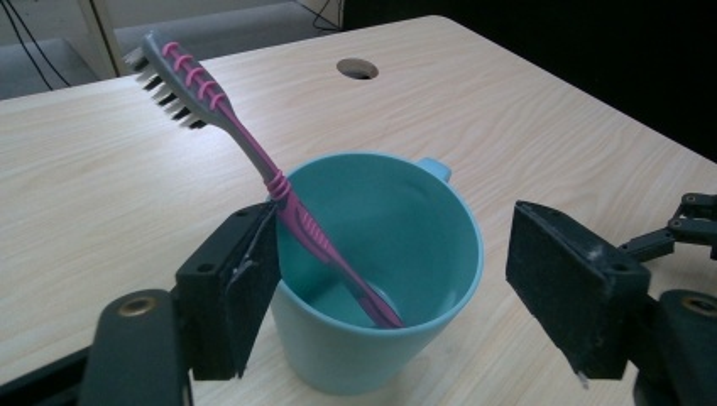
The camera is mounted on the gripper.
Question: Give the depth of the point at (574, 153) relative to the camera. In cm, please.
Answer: 38.5 centimetres.

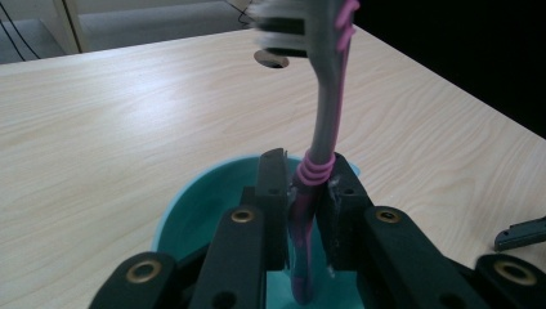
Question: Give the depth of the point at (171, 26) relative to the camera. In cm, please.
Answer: 174.1 centimetres.

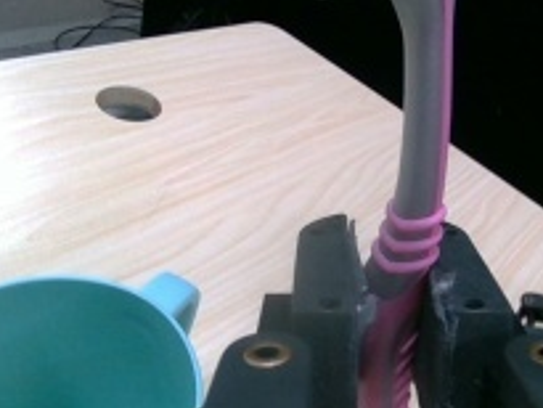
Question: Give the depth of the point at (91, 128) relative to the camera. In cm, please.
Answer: 43.5 centimetres.

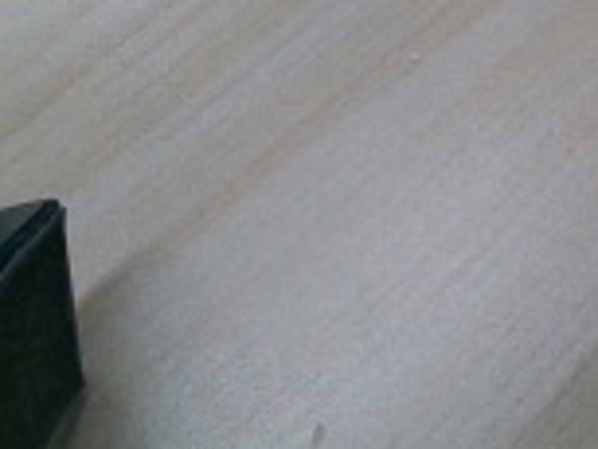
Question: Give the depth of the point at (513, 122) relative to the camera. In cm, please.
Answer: 11.6 centimetres.

